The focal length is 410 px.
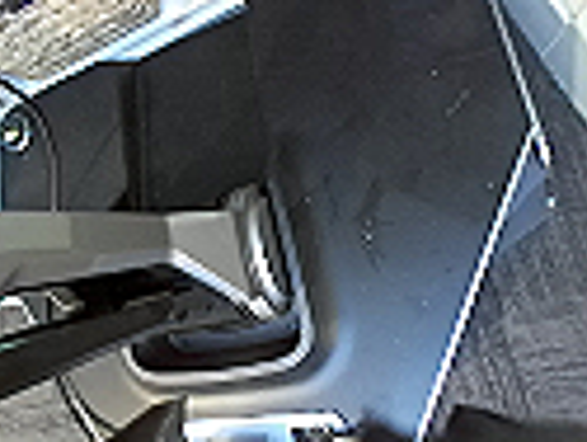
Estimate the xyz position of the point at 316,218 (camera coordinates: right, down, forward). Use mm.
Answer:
(22, -2, 413)

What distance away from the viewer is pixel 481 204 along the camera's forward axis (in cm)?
37.6

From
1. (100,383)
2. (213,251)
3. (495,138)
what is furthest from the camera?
(100,383)

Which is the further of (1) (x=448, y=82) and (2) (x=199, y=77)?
(2) (x=199, y=77)

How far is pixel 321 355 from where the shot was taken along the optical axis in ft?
1.29

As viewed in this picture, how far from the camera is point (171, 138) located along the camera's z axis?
511 mm

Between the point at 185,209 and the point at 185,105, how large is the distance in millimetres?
138

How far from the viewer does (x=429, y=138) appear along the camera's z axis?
0.39 m

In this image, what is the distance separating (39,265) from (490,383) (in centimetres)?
67.1

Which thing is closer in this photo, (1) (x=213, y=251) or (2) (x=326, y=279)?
(1) (x=213, y=251)

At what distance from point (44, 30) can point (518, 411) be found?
940 mm

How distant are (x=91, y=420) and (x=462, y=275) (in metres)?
0.43

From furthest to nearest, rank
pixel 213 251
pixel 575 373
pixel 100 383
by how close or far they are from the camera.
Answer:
pixel 575 373 → pixel 100 383 → pixel 213 251

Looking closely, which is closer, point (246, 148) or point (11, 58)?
point (246, 148)

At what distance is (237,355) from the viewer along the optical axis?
17.01 inches

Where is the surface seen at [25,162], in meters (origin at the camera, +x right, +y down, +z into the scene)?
(-0.376, -0.083, 0.537)

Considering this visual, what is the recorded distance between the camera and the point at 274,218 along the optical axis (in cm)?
38.7

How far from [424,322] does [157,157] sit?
1.189 feet

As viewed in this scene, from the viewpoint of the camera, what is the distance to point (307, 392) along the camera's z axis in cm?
39.3

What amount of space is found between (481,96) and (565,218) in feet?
1.12

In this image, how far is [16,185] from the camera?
0.54 meters

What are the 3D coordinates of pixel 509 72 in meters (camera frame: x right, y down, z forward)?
(0.187, -0.129, 0.382)

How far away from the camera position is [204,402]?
1.366ft
